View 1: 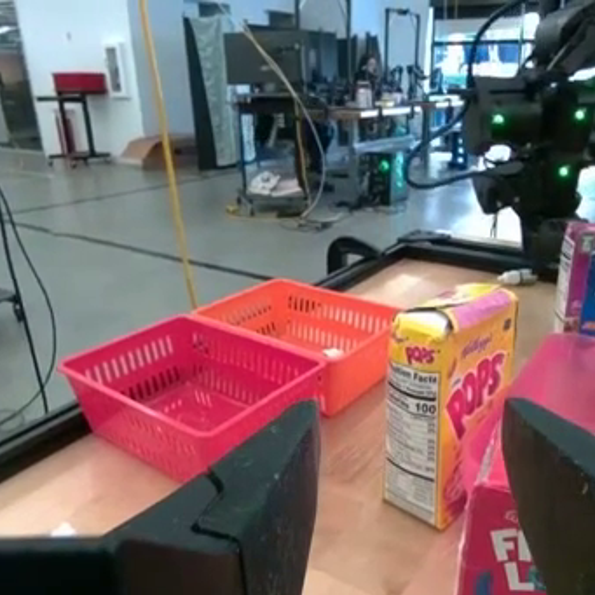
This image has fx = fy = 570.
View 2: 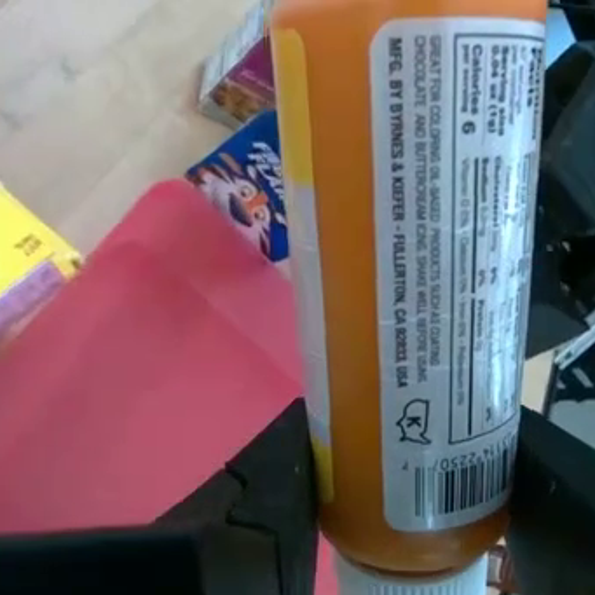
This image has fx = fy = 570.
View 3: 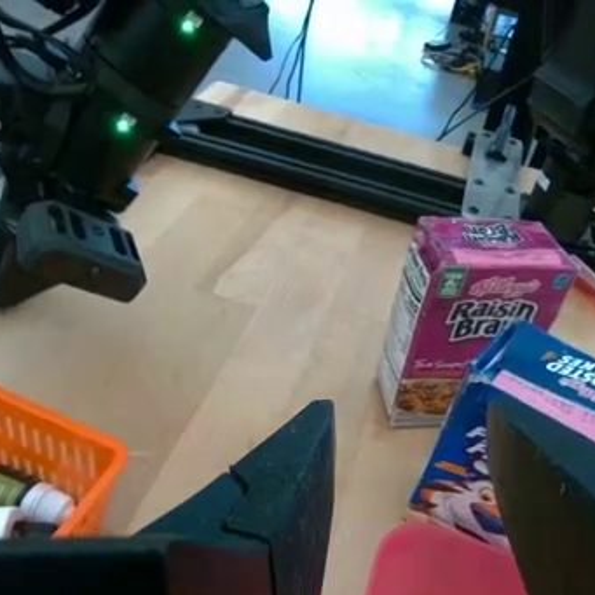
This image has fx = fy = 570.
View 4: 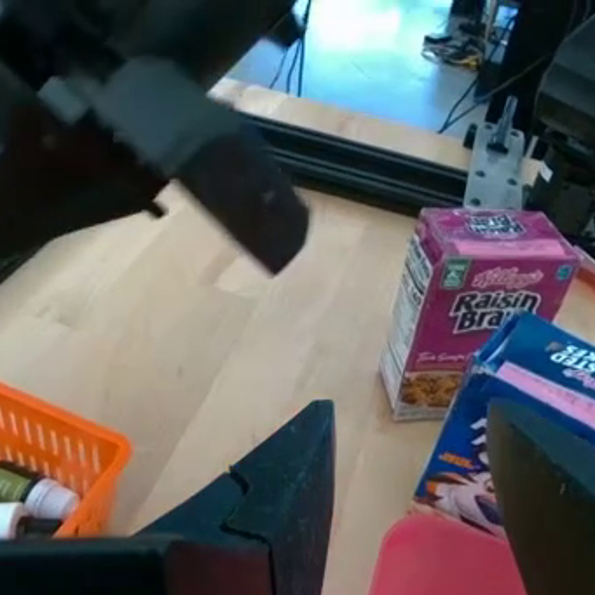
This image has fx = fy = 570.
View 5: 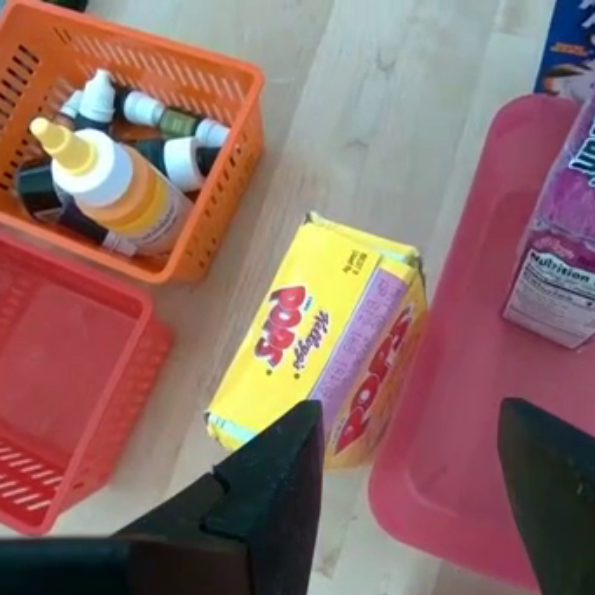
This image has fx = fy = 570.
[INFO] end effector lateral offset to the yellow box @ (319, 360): left: 2 cm
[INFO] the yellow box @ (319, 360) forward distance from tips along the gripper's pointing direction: 5 cm
